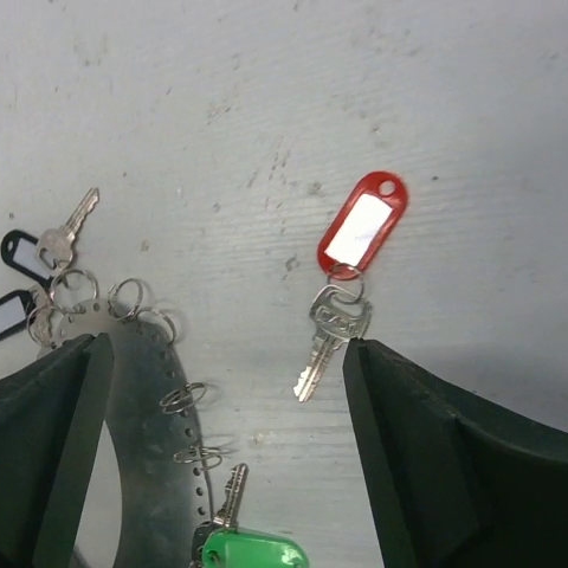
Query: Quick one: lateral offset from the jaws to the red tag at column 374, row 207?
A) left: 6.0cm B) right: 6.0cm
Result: B)
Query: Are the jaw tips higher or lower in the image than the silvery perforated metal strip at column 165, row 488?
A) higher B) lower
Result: A)
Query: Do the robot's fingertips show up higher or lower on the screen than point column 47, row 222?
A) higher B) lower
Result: B)
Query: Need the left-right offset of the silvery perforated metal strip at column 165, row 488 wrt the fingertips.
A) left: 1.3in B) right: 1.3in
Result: A)
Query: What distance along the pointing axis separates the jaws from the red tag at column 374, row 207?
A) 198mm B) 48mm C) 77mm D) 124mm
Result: C)
